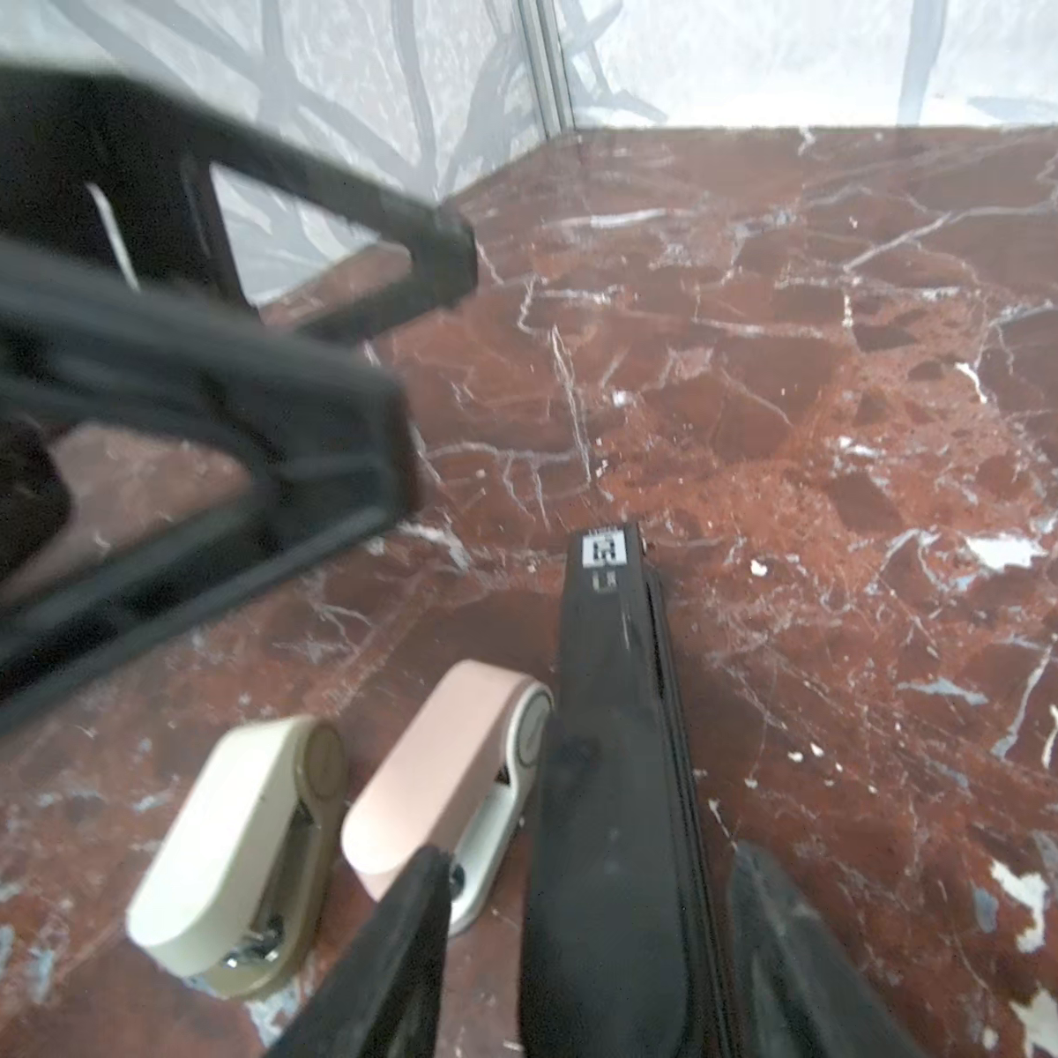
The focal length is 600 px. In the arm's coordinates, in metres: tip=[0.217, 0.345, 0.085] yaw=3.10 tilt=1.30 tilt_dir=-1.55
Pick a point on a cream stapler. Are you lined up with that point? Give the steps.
Cream stapler: at (225, 912)
Where the gripper would land if it went straight down: (576, 876)
Offset right in the picture ≈ -0.095 m
Offset up in the picture ≈ 0.012 m, after correcting for the viewing angle (in raw pixels, the point is below the landing spot)
Picture right, in the arm's axes = (cos(yaw), sin(yaw)) = (cos(3.10), sin(3.10)) = (-0.999, 0.042)
Picture up, in the arm's axes = (-sin(yaw), cos(yaw)) = (-0.042, -0.999)
Move = offset right · picture right + offset up · picture up = -0.095 · (-0.999, 0.042) + 0.012 · (-0.042, -0.999) = (0.094, -0.016) m
Target = tip + move = (0.217, 0.345) + (0.094, -0.016) = (0.311, 0.329) m
Length of the move = √(0.094² + (-0.016)²) = 0.095 m
Lined up (within 0.02 m)? 0.095 ≥ 0.02, so no
